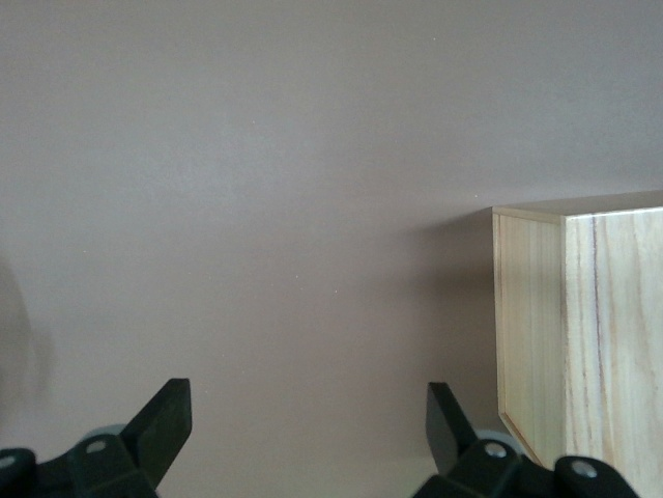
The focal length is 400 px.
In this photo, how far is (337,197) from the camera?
0.617 m

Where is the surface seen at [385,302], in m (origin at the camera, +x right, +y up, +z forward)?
(0.081, -0.078, 0.640)

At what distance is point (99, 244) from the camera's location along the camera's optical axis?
641mm

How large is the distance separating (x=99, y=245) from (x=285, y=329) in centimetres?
32.7

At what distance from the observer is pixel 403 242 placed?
2.048 feet

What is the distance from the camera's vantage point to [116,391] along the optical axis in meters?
0.680

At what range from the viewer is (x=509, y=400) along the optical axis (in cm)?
61.8

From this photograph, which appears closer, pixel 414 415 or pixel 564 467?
pixel 564 467

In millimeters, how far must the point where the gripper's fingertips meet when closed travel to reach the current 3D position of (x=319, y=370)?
515

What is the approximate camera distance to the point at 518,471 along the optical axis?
97 mm

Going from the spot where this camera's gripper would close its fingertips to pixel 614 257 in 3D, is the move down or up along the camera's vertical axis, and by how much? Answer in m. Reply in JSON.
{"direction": "up", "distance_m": 0.058}

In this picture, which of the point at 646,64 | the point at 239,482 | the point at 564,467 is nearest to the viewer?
the point at 564,467

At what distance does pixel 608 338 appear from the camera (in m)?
0.418

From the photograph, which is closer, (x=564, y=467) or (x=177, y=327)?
(x=564, y=467)

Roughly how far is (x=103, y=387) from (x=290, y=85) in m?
0.587

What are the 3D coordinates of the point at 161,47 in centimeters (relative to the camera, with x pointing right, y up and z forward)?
(-25.8, 30.6, 59.2)

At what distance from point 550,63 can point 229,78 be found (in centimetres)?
47.1

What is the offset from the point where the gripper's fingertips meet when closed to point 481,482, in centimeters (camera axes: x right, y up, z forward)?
(4.2, 1.3, -7.9)

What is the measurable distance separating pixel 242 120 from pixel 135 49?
0.626 feet

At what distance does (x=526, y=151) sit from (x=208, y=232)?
501mm

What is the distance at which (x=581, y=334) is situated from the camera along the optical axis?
1.370ft

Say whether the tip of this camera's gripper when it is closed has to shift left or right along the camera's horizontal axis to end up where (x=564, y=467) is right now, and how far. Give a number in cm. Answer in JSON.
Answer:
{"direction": "right", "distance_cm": 6.5}

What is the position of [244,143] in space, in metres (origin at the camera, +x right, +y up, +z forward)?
(-0.136, 0.166, 0.609)

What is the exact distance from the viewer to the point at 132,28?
58.9 centimetres

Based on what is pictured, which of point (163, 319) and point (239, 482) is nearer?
point (163, 319)

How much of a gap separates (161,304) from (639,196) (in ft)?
2.390

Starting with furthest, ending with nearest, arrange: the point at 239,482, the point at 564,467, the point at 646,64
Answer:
the point at 239,482 > the point at 646,64 > the point at 564,467
